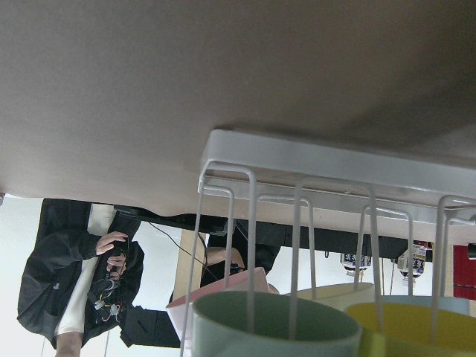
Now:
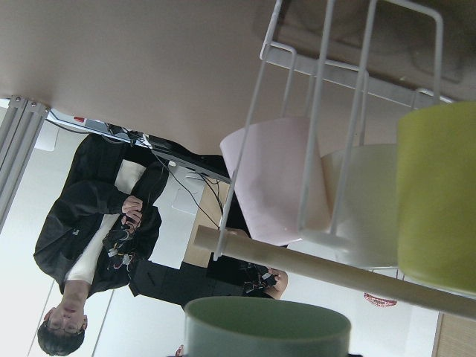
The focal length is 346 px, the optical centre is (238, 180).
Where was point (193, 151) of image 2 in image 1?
[161, 214]
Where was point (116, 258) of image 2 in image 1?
[103, 310]
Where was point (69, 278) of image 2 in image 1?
[59, 332]
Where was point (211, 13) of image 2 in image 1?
[136, 164]
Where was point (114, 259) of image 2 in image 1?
[101, 311]
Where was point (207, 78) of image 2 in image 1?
[152, 186]
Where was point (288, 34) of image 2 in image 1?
[221, 174]
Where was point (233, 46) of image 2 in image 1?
[169, 176]
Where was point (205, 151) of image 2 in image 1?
[172, 213]
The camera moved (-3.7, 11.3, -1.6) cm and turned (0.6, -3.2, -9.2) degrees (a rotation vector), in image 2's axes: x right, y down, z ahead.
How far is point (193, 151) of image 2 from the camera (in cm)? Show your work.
In image 1: (161, 214)
Lens distortion: small
With the camera's turn undone = (161, 214) rotated by (-0.6, 3.2, 9.2) degrees = (176, 206)
Disparity in y = 206 - 151 = 55 px
Pixels from centre = 206 - 180 = 26 px
Depth = (focal length * move down - pixels from centre * move ahead) / disparity = (346 * 11.3 - 26 * (-1.6)) / 55 = (3909.8 - (-41.6)) / 55 = 3951.4 / 55 = 71.8 cm
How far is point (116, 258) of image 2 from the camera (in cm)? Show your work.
In image 1: (103, 310)
Lens distortion: small
With the camera's turn undone = (103, 310) rotated by (-0.6, 3.2, 9.2) degrees = (105, 290)
Disparity in y = 290 - 258 = 32 px
Pixels from centre = 290 - 180 = 110 px
Depth = (focal length * move down - pixels from centre * move ahead) / disparity = (346 * 11.3 - 110 * (-1.6)) / 32 = (3909.8 - (-176)) / 32 = 4085.8 / 32 = 127.7 cm
